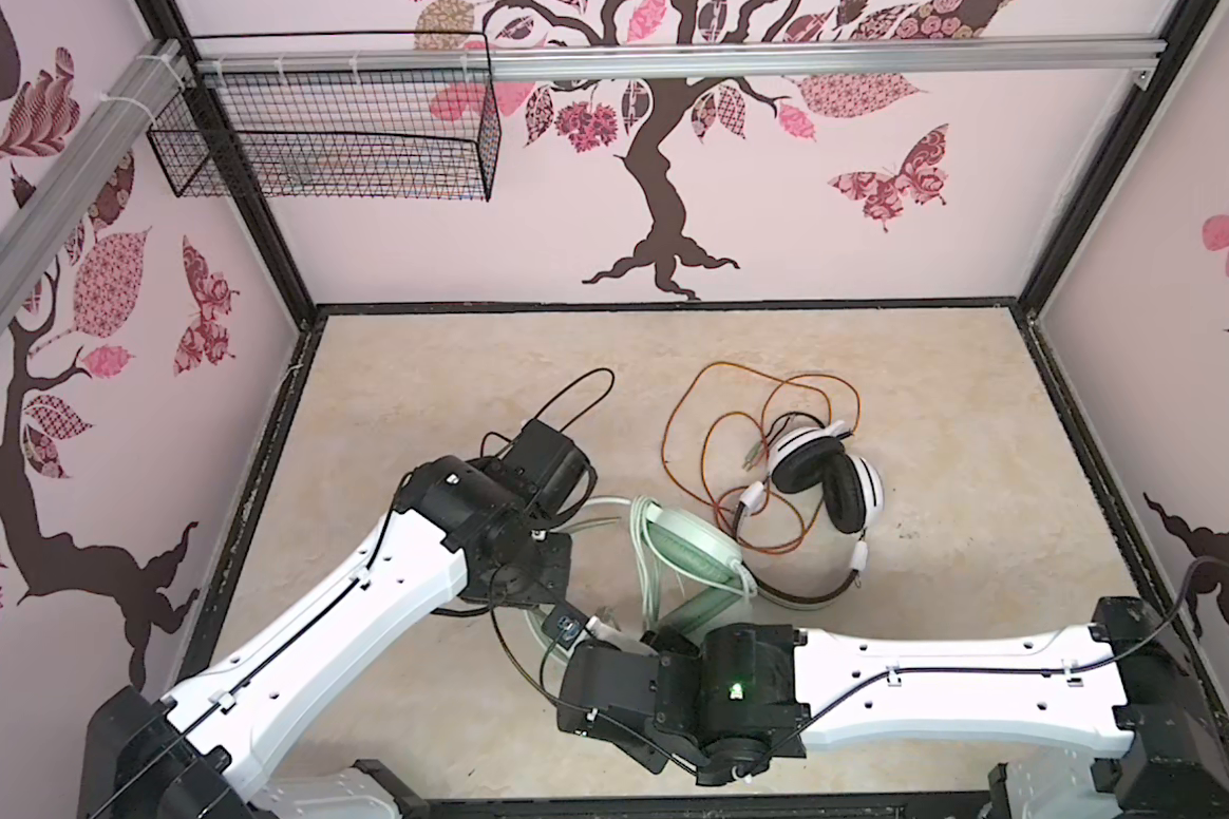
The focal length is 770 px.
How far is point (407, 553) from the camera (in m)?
0.502
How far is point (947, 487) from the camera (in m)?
1.034
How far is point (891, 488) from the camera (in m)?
1.021
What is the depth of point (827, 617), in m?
0.908
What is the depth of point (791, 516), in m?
0.998
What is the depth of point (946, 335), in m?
1.211
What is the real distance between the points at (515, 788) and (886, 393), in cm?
71.8
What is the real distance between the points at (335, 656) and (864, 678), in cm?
31.4
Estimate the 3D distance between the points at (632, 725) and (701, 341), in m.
0.754
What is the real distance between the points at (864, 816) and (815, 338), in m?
0.656
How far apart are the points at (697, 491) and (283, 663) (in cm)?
64.5
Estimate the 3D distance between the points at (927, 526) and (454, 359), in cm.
71.3
